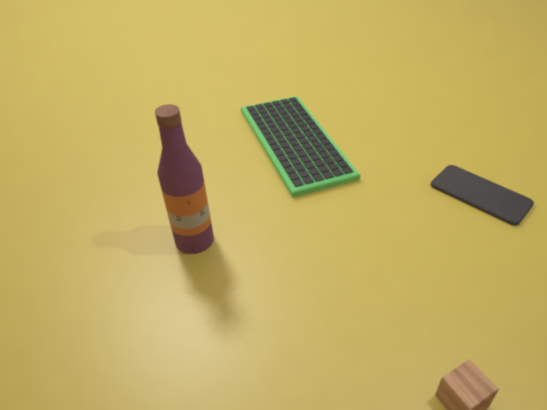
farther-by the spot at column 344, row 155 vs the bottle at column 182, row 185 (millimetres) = 239
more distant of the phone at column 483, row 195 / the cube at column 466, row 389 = phone
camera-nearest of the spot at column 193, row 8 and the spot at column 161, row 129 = spot at column 161, row 129
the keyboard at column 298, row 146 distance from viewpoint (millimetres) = 912
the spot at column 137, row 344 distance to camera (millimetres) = 630
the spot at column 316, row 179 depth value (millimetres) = 837
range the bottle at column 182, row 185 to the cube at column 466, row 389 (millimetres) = 424
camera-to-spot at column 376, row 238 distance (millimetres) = 750
